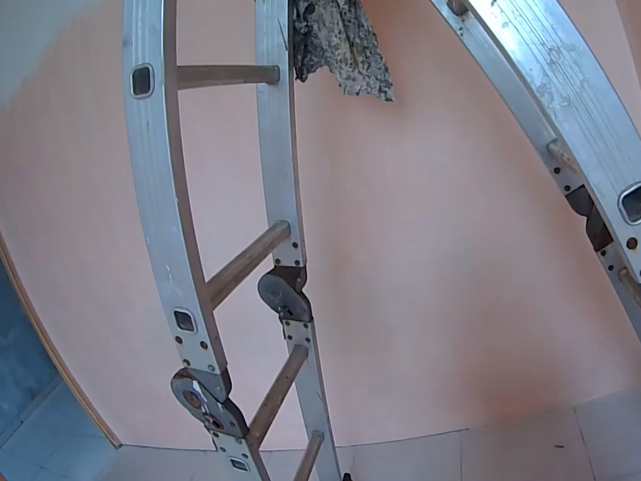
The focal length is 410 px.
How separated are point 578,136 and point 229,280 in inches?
17.45

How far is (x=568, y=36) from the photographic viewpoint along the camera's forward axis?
23.6 cm

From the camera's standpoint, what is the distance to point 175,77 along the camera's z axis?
373mm

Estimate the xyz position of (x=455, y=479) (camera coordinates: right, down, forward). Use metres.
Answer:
(0.370, 0.733, 1.031)

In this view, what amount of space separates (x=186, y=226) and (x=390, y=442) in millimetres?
1187

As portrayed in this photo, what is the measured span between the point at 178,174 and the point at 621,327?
119.2cm

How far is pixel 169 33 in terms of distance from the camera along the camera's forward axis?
348 mm

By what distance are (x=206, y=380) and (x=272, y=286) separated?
31.3cm

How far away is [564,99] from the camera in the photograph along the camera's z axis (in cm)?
25.4

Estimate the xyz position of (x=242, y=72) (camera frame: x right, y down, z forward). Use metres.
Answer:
(-0.115, -0.224, 0.516)

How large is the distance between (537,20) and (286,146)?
47.5cm

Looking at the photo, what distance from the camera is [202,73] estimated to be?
42.9 centimetres

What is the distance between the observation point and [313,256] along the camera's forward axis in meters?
1.088

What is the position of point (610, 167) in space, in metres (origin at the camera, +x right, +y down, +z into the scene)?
(0.227, -0.060, 0.260)

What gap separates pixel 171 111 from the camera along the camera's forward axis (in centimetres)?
37.9

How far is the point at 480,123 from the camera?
872 millimetres

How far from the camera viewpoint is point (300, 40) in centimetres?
62.9
